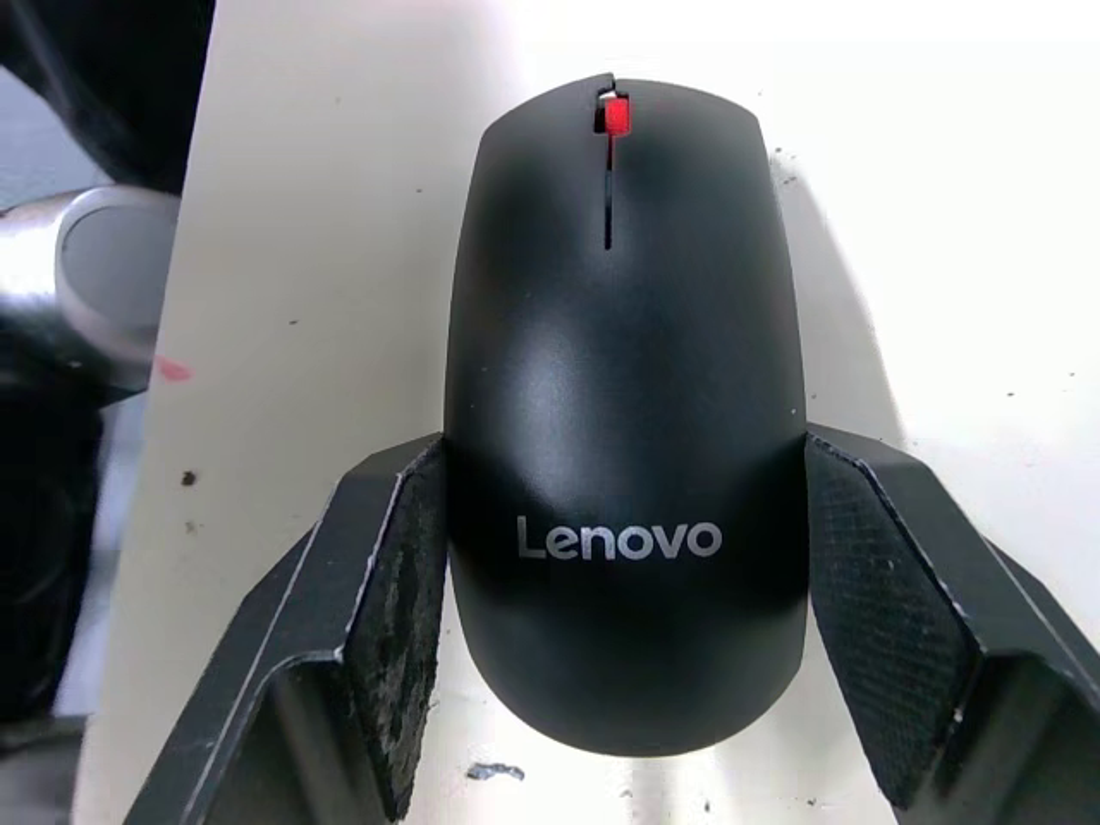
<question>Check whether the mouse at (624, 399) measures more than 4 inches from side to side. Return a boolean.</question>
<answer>false</answer>
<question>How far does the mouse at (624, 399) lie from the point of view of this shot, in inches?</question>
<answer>around 3.4 inches</answer>
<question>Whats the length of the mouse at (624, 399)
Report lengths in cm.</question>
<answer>around 10.2 centimeters</answer>
